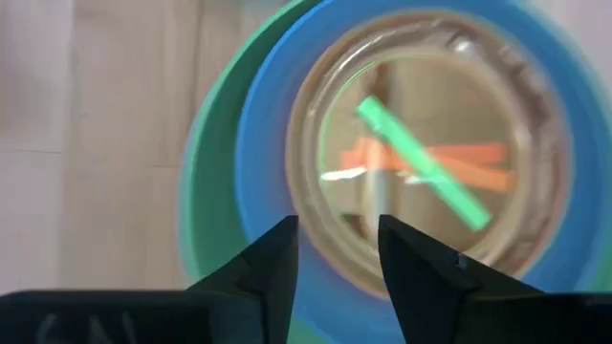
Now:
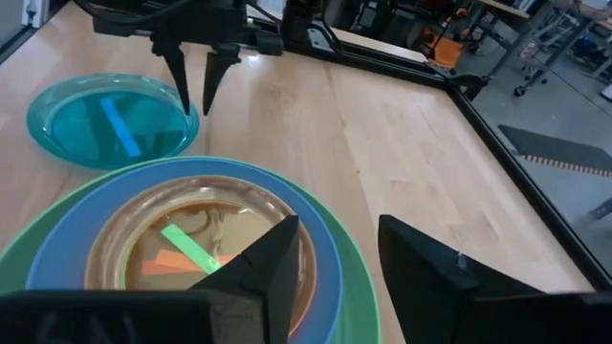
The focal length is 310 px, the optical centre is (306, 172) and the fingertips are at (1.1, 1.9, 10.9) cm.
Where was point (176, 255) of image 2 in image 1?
[378, 145]
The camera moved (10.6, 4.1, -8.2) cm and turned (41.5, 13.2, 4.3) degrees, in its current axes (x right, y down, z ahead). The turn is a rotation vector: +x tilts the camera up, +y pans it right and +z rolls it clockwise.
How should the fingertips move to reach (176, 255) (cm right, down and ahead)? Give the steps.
Match in image 1: (378, 145)
Lens distortion: small
Corrected for the turn = (378, 145) rotated by (-41.5, -13.2, -4.3) degrees = (317, 395)
Disparity in x = 317 - 176 = 141 px
Pixels from centre = 317 - 306 = 11 px
Depth = (focal length * move right - pixels from centre * move ahead) / disparity = (310 * 10.6 - 11 * (-8.2)) / 141 = (3286 - (-90.2)) / 141 = 3376.2 / 141 = 23.9 cm
Right of the camera ≈ -10.2 cm
Down from the camera ≈ 6.5 cm
From the fingertips = (right, down, depth) - fingertips = (-10.2, 6.5, 23.9) - (1.1, 1.9, 10.9) = (-11.3, 4.6, 13.0) cm
If I closed now, would that point be between the fingertips? no
